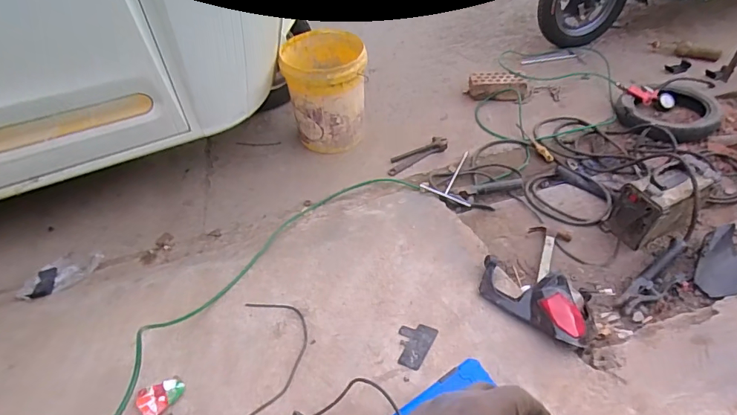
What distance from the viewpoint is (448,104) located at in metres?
1.859

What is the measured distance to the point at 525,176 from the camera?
1554mm

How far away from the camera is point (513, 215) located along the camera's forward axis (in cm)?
144.9

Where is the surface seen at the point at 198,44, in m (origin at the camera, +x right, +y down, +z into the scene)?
(-0.451, -0.433, 1.194)

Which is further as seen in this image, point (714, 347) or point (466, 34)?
point (466, 34)

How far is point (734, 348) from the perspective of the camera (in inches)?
36.82

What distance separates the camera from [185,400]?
0.946 metres

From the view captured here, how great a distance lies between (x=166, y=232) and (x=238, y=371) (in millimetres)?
648

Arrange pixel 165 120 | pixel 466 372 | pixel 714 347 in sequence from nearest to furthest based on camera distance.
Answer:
pixel 466 372 < pixel 714 347 < pixel 165 120

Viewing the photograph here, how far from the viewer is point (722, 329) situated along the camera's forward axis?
995 millimetres

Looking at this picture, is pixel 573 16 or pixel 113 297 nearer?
pixel 113 297

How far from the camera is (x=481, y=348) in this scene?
99.7 centimetres

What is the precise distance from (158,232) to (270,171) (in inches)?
16.87

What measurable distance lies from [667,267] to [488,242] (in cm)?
49.1

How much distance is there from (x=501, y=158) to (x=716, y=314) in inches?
30.98

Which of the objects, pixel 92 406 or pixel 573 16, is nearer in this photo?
pixel 92 406

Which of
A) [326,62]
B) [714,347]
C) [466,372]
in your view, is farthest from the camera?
[326,62]

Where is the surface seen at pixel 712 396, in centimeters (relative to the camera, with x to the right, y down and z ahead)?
(64.6, 35.4, 84.7)

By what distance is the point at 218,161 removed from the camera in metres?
1.678

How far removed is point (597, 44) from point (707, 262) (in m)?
1.244

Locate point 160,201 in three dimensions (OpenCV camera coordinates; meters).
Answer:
(-0.714, -0.022, 1.542)

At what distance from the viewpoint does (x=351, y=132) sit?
164.2 cm

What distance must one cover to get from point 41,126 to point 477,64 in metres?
1.665
